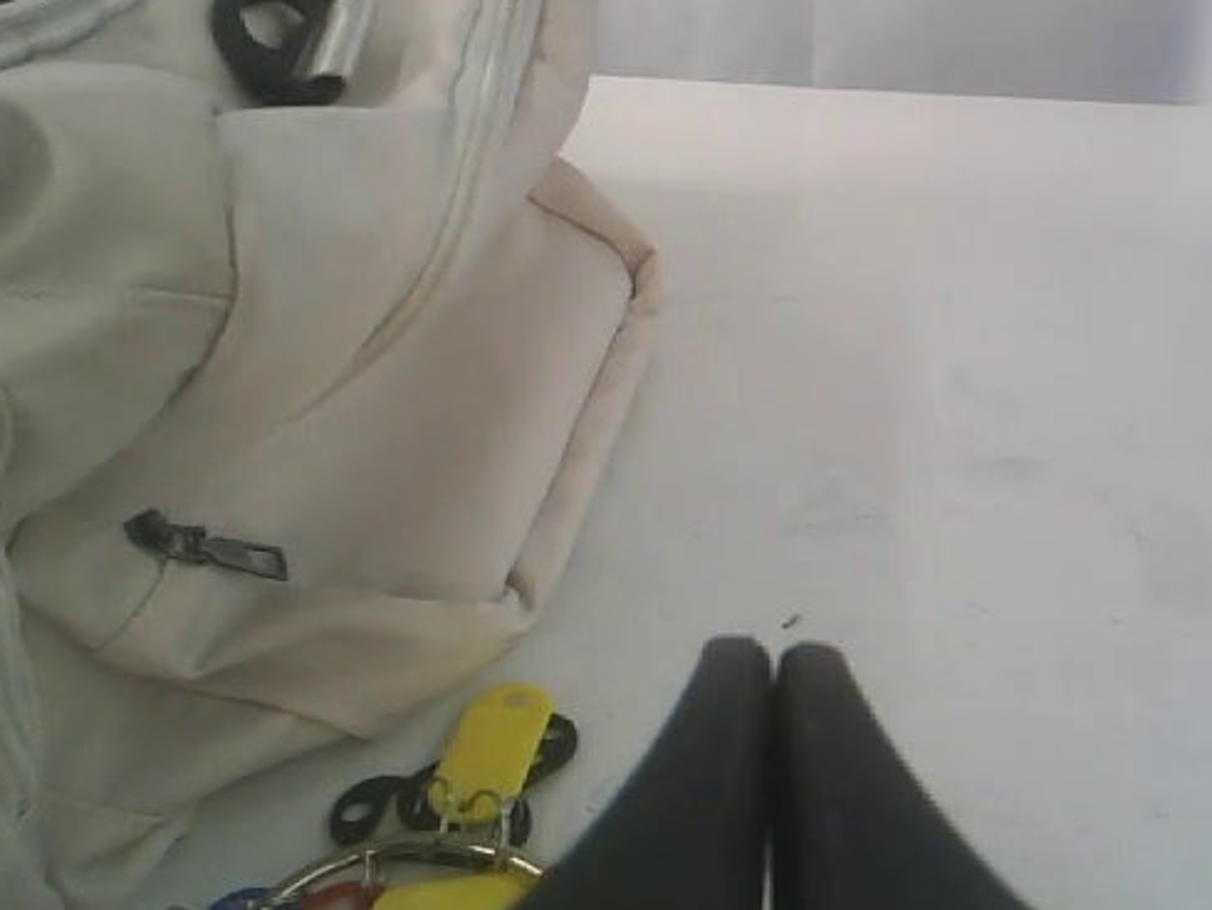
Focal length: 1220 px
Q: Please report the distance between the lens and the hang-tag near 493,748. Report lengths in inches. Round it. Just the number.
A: 12
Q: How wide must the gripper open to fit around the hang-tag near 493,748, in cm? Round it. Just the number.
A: 2
